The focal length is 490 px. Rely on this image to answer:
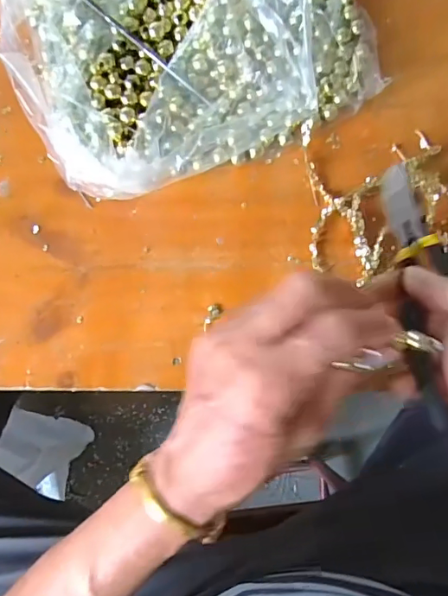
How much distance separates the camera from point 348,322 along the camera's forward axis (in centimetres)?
20.8

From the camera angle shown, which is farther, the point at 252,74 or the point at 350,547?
the point at 350,547

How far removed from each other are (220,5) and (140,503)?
0.350 m

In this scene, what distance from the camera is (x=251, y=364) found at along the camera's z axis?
207 mm

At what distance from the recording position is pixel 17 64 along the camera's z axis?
0.358 m

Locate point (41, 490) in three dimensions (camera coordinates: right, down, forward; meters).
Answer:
(-0.286, 0.303, 0.748)

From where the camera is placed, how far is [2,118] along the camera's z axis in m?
0.386

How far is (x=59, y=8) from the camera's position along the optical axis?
37.0cm

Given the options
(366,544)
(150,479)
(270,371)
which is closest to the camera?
(270,371)

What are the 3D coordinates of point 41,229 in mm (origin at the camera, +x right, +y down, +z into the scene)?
(-138, -52, 368)

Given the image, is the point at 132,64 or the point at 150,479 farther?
the point at 132,64

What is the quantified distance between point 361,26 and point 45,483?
735mm

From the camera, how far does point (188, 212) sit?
1.202 feet

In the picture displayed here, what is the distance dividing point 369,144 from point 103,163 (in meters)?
0.200

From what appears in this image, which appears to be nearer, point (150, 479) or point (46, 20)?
point (150, 479)

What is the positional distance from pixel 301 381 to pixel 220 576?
0.979 feet

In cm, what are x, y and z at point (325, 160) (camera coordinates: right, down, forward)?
(7.7, -10.5, 37.6)

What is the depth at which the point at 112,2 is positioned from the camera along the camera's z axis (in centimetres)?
37.9

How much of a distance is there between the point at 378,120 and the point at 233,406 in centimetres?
27.0

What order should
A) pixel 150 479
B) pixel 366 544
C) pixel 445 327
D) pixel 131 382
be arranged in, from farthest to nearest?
pixel 366 544, pixel 131 382, pixel 445 327, pixel 150 479

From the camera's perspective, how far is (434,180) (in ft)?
1.161

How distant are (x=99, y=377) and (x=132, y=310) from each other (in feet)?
0.176

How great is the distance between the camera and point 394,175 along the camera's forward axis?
29.2 centimetres
